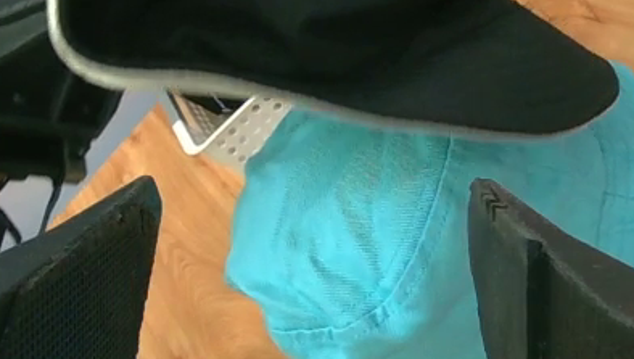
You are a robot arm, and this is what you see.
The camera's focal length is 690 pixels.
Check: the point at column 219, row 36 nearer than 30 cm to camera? Yes
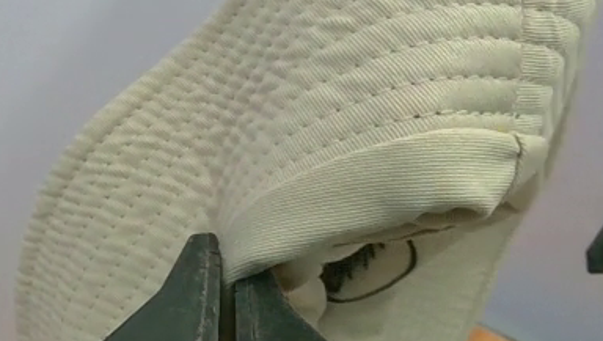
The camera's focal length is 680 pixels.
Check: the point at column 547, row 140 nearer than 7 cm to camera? No
